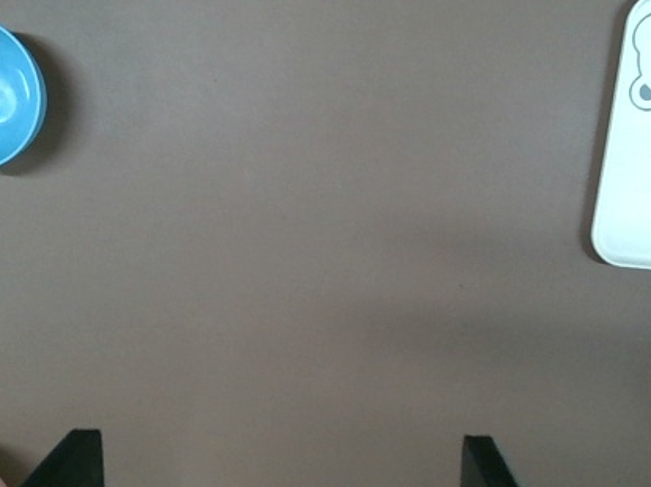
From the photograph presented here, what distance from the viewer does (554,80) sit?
0.587m

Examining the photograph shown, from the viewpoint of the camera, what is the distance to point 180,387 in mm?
628

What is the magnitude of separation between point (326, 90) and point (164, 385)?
0.340m

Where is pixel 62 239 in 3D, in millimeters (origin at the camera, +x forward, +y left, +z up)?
(602, 261, 4)

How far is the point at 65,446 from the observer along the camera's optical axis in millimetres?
140

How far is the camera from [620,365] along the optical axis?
2.078 ft

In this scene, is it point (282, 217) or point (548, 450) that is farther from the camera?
point (548, 450)

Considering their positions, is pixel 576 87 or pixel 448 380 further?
pixel 448 380

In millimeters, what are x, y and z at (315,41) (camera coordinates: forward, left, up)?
(577, 10, 192)

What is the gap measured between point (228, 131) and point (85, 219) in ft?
0.547

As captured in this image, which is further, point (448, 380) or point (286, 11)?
point (448, 380)

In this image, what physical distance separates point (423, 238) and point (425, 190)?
47 mm

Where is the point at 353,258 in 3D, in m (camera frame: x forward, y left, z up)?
(0.611, -0.027, -0.015)

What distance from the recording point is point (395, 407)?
0.635 metres

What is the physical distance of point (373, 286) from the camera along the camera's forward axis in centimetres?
61.5

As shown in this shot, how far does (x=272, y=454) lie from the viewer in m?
0.641

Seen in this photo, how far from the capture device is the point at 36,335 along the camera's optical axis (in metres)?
0.616

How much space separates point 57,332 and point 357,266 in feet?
1.023

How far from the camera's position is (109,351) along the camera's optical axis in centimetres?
62.0

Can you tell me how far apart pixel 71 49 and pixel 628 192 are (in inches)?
22.00

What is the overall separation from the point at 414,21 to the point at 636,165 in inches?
10.27
